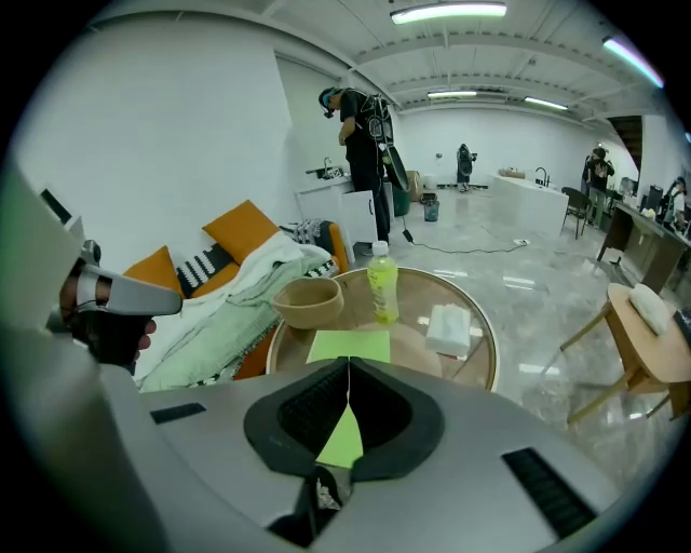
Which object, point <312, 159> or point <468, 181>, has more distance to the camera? Point <468, 181> is more distant.
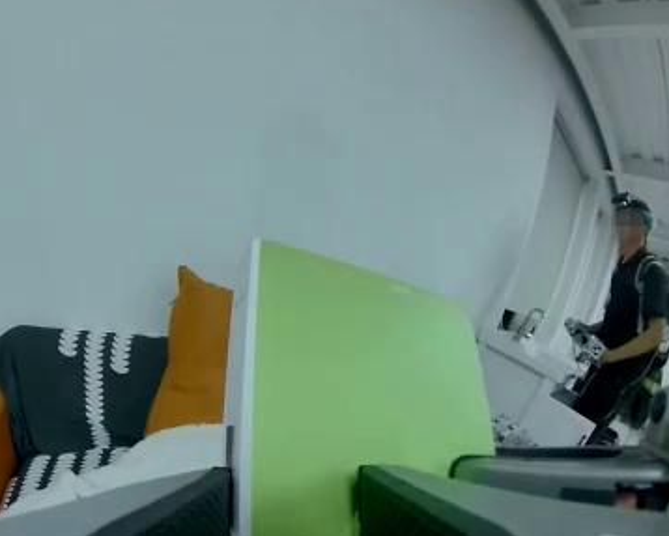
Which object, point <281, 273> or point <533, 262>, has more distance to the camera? Point <533, 262> is more distant.
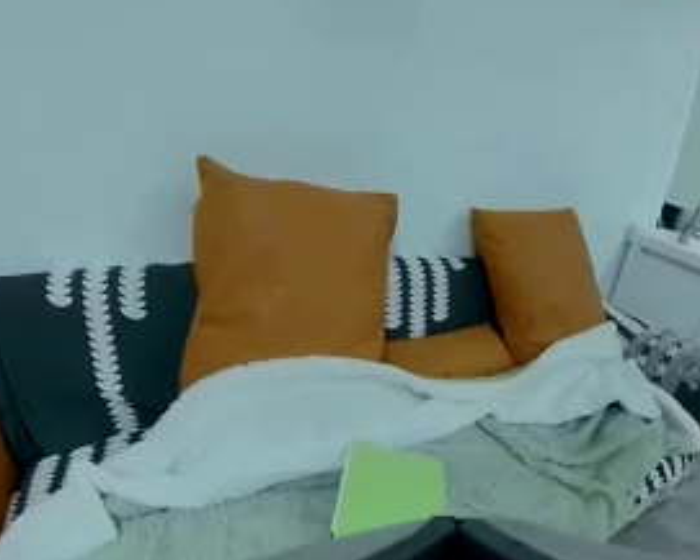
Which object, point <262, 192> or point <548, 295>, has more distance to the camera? Point <548, 295> is more distant.
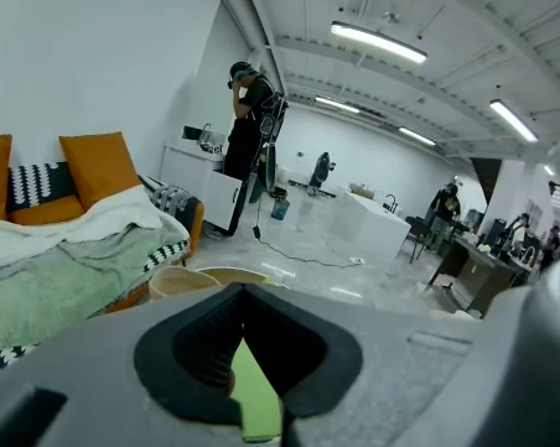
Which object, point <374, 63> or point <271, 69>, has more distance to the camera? Point <271, 69> is more distant.
